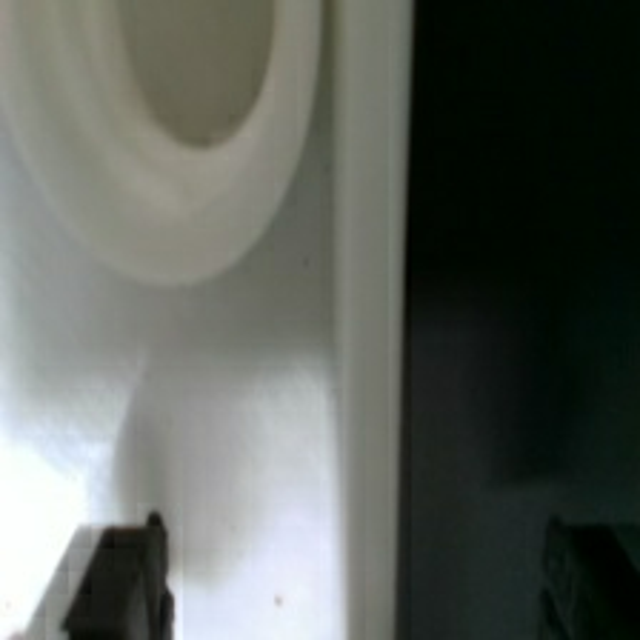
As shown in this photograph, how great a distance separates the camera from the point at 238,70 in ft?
0.270

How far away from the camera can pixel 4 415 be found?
9.8cm

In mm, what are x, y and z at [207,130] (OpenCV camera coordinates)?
(-22, -19, 83)

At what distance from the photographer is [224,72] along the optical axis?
0.082 m

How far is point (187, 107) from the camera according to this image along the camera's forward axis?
8.3 cm

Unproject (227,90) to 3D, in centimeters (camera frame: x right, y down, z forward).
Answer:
(-1.8, -2.3, 8.3)

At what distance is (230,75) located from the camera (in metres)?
0.082

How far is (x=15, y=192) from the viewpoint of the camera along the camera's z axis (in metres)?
0.089

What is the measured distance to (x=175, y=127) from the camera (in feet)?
0.274

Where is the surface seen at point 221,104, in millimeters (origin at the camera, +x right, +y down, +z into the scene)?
(-19, -22, 83)

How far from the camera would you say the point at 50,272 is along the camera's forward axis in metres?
0.092

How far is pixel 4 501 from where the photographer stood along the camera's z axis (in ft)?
0.337
